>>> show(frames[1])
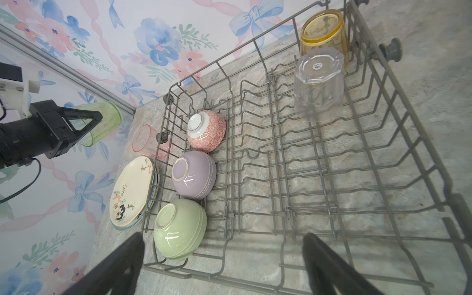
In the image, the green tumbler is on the left.
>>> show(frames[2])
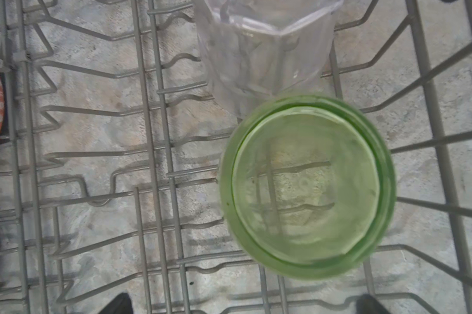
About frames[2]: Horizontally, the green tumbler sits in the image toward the right.
